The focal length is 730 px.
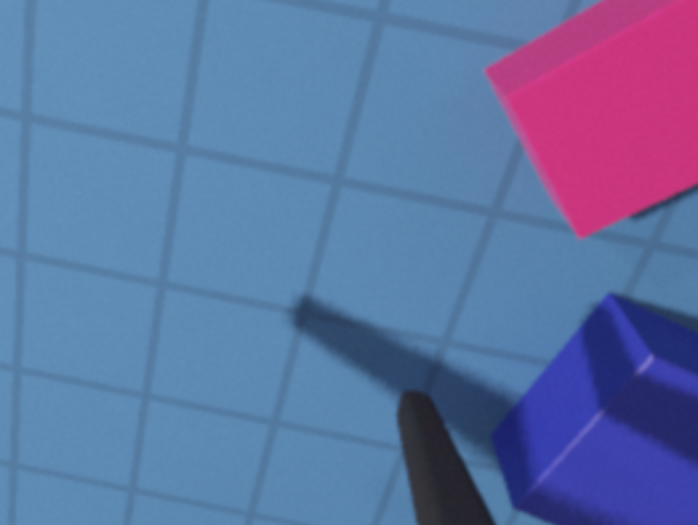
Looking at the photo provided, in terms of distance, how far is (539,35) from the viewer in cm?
17.4

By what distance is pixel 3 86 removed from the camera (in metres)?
0.172

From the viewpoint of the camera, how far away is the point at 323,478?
0.235 meters

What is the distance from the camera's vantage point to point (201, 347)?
21.0 cm

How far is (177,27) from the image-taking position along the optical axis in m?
0.168

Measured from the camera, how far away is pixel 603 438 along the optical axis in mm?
190

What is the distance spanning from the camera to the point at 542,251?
19.9 centimetres

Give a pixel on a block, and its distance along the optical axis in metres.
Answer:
(678, 449), 0.192 metres

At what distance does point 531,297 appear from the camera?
206 mm
